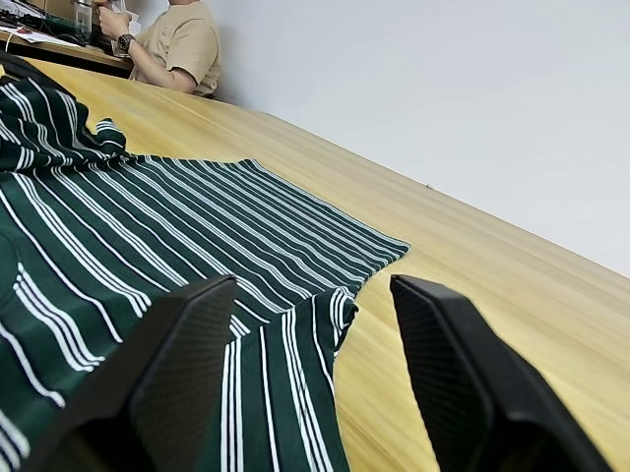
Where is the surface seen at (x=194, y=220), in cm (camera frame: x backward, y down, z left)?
(-28.7, -3.2, 11.6)

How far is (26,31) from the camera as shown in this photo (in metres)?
0.920

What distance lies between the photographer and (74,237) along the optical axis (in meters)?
0.209

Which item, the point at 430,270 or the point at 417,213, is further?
the point at 417,213

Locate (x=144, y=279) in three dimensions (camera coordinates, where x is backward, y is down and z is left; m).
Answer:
(-0.199, 0.017, 0.114)

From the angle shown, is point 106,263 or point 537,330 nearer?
point 106,263

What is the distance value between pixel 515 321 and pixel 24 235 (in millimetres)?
428

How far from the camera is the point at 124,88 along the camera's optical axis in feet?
2.179

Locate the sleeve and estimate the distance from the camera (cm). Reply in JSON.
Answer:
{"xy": [294, 374], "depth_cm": 17.0}

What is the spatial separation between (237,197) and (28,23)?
1353mm

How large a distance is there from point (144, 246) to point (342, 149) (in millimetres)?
777

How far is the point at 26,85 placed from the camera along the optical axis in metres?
0.254

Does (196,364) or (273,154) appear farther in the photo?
(273,154)

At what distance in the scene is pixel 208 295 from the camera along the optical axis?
3.19 inches

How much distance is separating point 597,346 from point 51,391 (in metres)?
0.460

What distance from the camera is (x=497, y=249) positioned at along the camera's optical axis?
19.65 inches

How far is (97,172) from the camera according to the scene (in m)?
0.298

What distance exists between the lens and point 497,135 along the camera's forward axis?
28.00 inches
